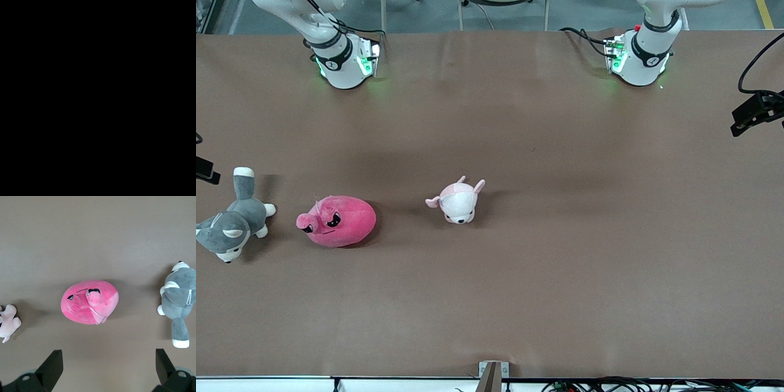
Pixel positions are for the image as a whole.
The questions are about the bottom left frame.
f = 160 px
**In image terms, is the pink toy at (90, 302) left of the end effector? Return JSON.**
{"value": true}

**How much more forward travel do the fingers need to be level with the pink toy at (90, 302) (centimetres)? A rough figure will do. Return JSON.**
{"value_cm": 25}

